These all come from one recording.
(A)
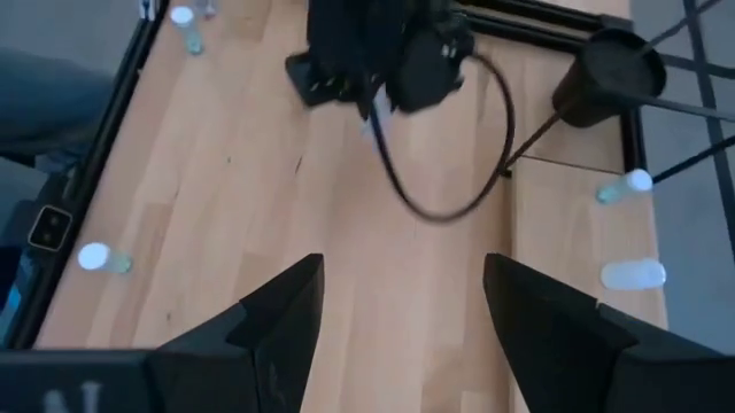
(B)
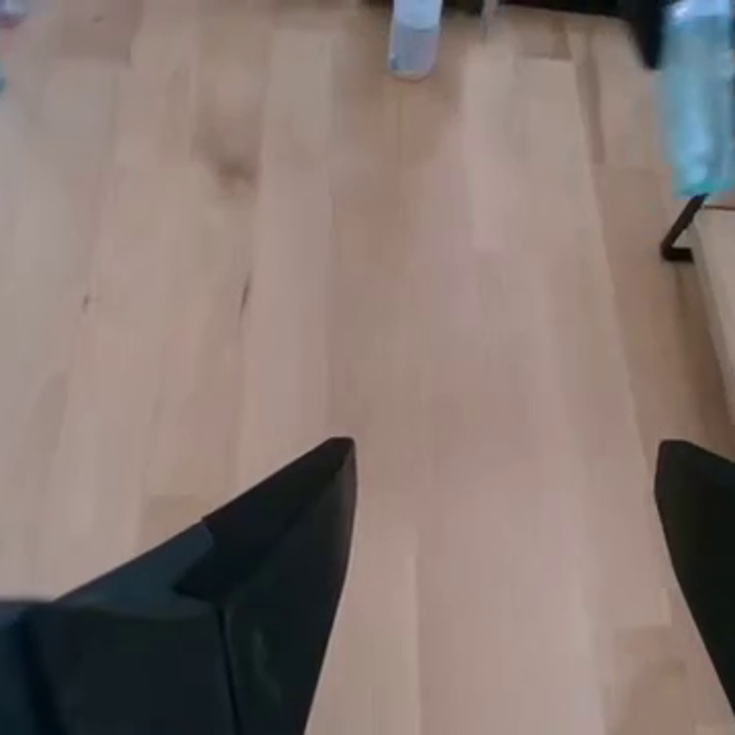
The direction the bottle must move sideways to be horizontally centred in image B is left.
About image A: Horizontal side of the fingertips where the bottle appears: right
